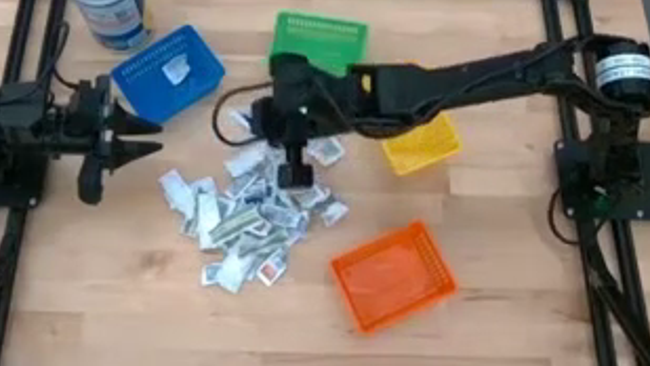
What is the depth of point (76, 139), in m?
0.880
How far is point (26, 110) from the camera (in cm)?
81.2
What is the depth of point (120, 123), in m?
0.940
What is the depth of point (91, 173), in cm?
85.2
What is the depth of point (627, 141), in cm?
83.4
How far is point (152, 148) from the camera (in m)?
0.925
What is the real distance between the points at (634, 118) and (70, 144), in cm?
68.5
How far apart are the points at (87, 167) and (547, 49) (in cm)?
57.3
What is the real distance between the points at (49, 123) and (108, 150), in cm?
8.5
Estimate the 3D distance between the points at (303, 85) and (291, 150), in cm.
15.7
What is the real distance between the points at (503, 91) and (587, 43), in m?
0.101
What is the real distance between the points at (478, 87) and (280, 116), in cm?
25.2
